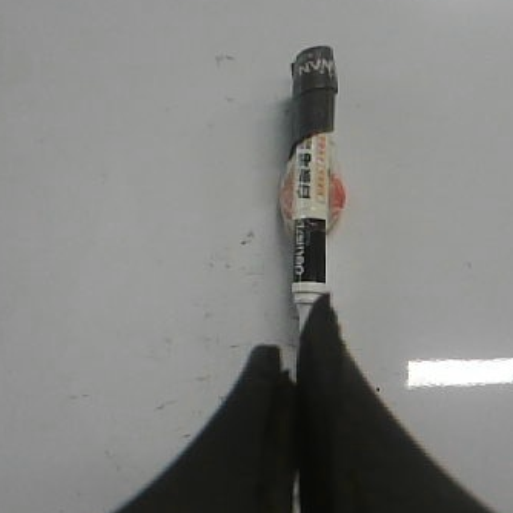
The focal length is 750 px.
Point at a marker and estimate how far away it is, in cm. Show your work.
Pixel: (312, 71)
Opposite edges: (292, 185), (330, 187)
Span in the image = sqrt((330 - 292)^2 + (187 - 185)^2) = 38 px
True span: about 1.7 cm
Distance = focal length * true span / span in the image = 750 * 1.7 / 38 = 33.6 cm
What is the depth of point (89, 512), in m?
0.32
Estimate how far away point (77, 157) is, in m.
0.36
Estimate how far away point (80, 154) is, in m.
0.37
